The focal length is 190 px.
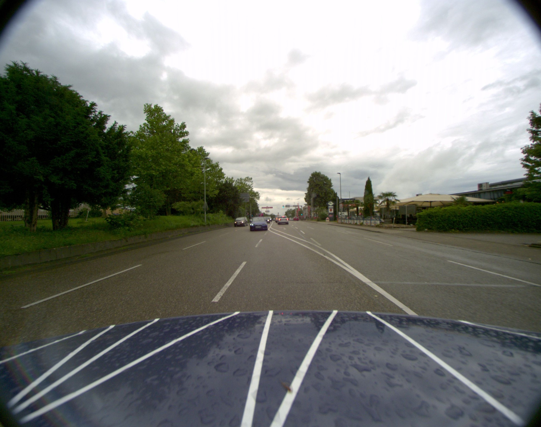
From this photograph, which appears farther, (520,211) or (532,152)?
(532,152)

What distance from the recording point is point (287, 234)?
53.7 ft

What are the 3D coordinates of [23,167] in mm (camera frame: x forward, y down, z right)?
(7426, -1867, -9697)

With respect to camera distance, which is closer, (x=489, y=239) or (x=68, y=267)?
(x=68, y=267)

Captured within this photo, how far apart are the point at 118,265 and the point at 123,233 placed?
5063 millimetres

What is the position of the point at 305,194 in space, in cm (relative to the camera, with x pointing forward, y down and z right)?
(7619, -857, 1379)

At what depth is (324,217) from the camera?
157 feet

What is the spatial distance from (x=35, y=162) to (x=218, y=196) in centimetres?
2918

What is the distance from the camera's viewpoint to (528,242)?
10766 mm

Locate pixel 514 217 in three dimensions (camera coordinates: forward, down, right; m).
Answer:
(14.14, 0.18, 18.08)

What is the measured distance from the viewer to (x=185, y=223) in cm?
1859

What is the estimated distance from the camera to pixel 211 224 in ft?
78.4

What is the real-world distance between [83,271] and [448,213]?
71.2 feet

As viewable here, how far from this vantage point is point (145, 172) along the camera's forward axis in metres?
14.3

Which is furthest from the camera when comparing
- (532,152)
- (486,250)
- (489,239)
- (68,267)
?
(532,152)

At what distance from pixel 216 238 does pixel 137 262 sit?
719 cm

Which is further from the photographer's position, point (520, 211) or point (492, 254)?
point (520, 211)

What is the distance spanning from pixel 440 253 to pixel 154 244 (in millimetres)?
15695

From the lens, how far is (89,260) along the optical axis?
8.26 m

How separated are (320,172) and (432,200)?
175 ft

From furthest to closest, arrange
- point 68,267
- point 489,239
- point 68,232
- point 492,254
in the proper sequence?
1. point 489,239
2. point 68,232
3. point 492,254
4. point 68,267

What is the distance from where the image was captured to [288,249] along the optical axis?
30.7ft

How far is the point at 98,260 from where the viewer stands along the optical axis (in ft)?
28.1
